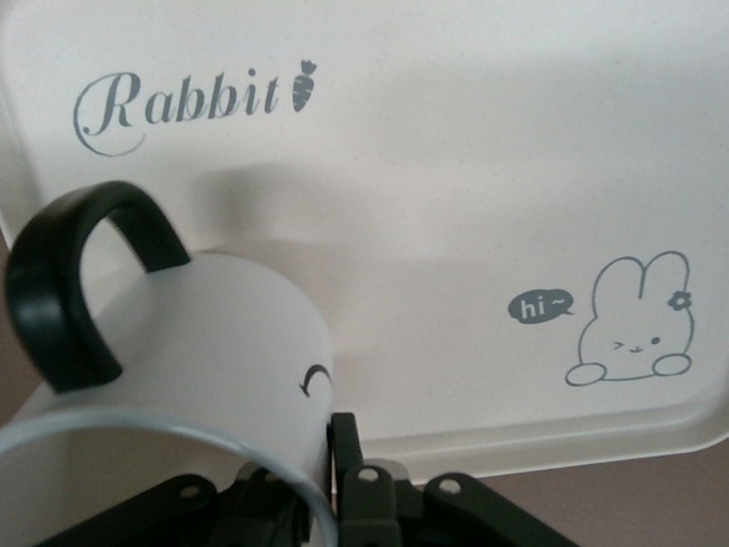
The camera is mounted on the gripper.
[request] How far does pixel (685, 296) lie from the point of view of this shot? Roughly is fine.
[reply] 21 cm.
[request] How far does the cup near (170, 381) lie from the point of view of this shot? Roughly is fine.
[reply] 11 cm.
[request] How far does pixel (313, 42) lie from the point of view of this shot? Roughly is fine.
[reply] 16 cm.
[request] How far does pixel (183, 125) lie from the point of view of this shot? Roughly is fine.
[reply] 17 cm.
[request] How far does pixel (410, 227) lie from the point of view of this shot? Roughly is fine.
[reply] 19 cm.
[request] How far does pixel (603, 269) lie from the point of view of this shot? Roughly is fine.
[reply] 20 cm.
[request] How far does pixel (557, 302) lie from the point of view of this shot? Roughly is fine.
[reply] 21 cm.
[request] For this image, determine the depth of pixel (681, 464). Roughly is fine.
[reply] 24 cm.
